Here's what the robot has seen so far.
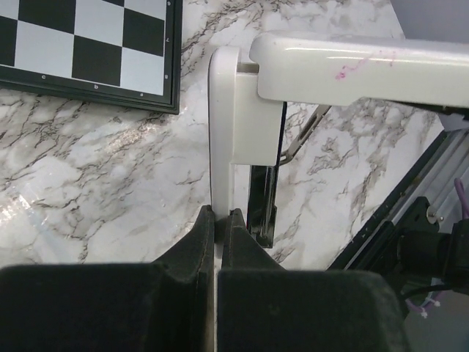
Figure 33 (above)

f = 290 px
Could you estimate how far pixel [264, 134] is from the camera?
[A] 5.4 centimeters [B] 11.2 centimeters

B

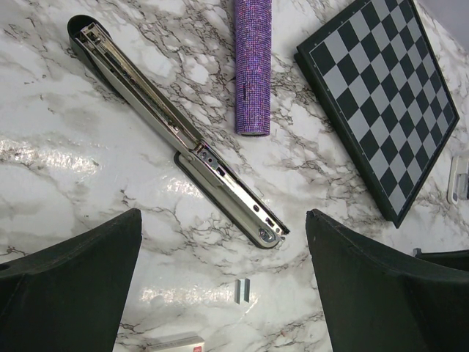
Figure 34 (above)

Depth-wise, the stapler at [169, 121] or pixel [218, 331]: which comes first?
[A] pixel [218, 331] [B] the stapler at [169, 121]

B

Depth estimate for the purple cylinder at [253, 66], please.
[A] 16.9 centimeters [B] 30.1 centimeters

B

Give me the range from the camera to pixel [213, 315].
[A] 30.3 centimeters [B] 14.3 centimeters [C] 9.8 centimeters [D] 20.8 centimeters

A

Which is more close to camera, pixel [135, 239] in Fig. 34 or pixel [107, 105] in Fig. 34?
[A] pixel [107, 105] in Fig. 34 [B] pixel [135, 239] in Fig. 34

B

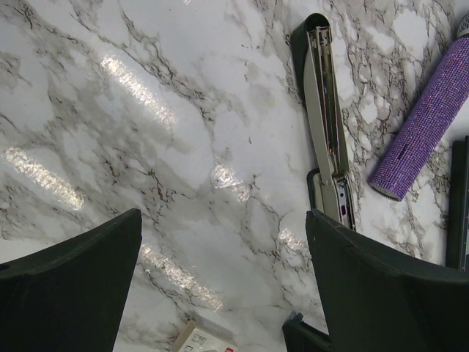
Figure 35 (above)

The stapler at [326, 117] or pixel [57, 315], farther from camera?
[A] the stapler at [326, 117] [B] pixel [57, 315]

A

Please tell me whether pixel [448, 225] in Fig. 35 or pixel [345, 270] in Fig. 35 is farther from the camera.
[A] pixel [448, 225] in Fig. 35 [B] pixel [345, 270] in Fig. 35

A

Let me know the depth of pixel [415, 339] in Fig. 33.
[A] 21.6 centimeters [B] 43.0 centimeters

B

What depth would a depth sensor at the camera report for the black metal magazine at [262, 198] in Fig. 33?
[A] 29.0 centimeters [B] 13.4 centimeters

B

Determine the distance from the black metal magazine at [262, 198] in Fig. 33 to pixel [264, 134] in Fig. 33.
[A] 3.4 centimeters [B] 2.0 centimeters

A

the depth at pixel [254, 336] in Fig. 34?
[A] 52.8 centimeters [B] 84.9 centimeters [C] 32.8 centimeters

C

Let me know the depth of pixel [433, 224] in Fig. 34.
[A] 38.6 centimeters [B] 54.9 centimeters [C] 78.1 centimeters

B

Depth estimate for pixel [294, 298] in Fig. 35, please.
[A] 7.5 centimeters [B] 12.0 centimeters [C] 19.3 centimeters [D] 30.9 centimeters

D

